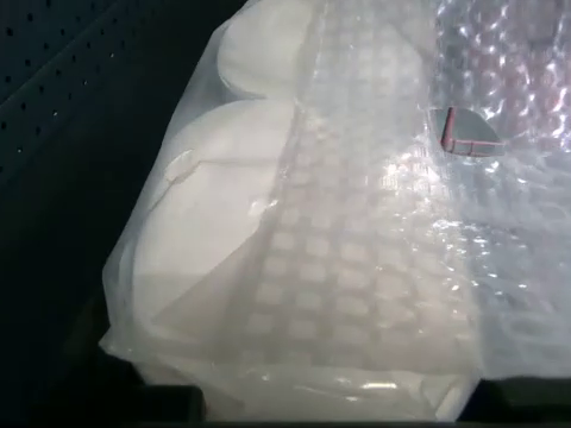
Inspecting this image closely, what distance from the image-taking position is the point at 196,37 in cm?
43.6

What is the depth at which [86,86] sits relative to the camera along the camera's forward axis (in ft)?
1.16

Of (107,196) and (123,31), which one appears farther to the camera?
(123,31)

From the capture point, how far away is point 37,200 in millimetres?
286

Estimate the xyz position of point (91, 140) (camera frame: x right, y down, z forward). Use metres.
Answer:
(-0.169, -0.063, 0.327)

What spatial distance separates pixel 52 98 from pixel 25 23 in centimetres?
5.8

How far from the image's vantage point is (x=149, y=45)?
1.365ft

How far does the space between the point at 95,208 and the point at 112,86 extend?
149mm

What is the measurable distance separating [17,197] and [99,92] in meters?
0.13

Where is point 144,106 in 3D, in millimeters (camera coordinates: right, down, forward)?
(-133, -101, 360)

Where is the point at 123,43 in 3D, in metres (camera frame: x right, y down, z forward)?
(-0.169, -0.178, 0.396)

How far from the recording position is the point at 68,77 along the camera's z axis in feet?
1.09

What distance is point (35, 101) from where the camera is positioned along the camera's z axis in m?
0.30

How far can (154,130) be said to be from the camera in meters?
0.34

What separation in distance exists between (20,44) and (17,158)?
88 mm

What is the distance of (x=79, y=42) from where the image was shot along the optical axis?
0.34 m

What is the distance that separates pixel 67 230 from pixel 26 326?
7.3 centimetres

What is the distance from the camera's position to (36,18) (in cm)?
29.9
